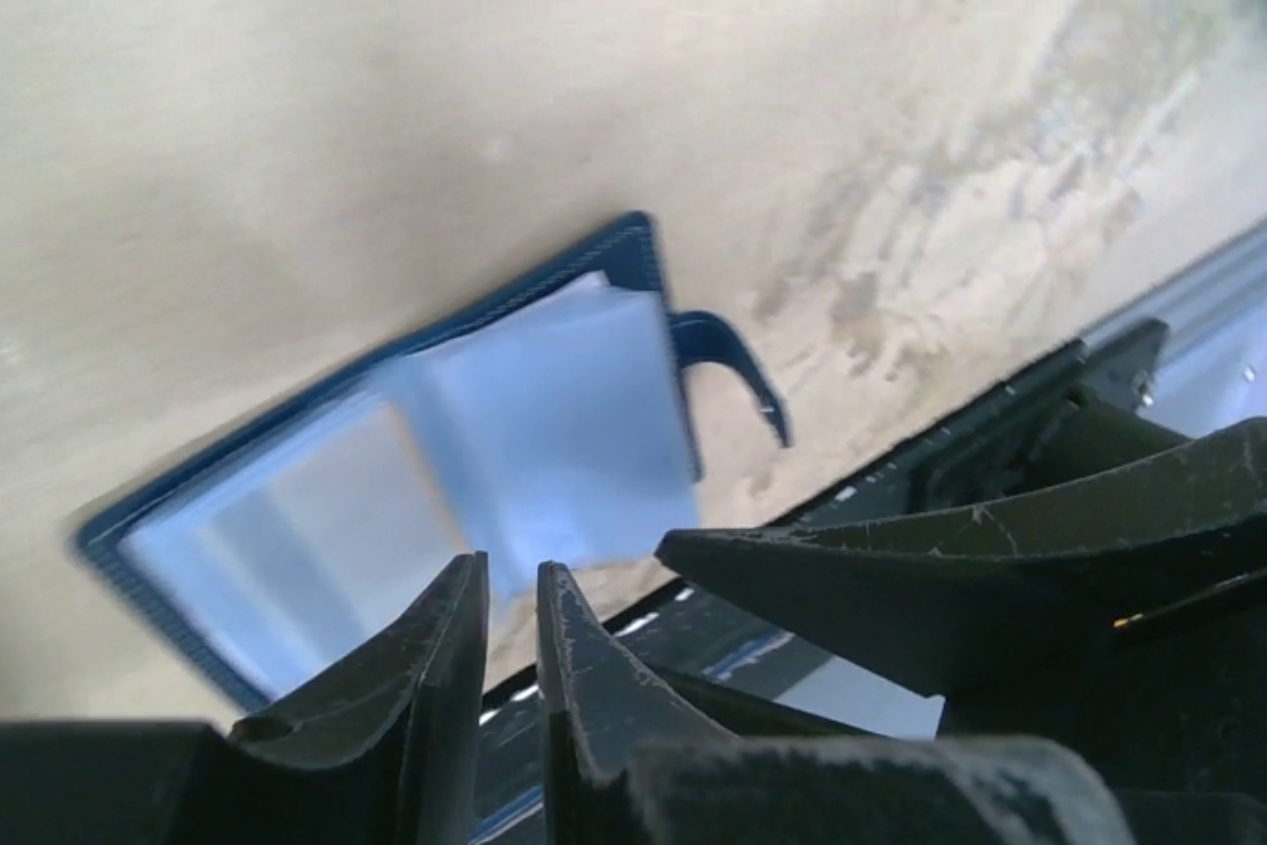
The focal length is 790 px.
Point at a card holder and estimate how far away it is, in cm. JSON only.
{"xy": [441, 421], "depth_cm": 19.9}
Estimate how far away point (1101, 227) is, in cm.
36.2
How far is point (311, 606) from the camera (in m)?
0.208
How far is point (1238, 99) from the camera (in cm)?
37.4
